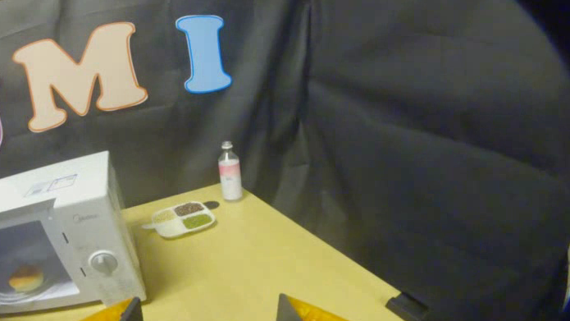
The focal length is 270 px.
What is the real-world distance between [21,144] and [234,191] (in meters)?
0.650

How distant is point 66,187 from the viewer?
11.16 inches

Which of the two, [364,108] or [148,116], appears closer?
[148,116]

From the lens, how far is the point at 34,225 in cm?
36.6

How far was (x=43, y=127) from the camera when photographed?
480 mm

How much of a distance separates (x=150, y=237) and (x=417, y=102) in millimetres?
846

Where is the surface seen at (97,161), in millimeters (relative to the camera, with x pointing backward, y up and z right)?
(-416, 9, -360)

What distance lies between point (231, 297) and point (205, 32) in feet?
2.675

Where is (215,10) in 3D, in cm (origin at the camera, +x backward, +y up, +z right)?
(-71.3, 57.0, -17.6)

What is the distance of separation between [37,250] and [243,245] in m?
0.490

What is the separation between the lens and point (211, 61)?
0.754 metres

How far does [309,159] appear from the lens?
3.397 ft

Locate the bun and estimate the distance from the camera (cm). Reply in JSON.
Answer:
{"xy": [26, 276], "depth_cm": 25.7}

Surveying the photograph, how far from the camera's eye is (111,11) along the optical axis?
1.715 feet

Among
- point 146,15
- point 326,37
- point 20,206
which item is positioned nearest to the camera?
point 20,206

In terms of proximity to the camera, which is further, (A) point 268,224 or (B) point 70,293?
(A) point 268,224

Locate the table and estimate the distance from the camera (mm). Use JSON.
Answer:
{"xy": [245, 277], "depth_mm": 438}

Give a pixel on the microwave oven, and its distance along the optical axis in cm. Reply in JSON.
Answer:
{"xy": [40, 236], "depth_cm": 37.5}

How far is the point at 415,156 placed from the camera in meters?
0.723

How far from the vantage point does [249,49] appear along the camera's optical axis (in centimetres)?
81.7
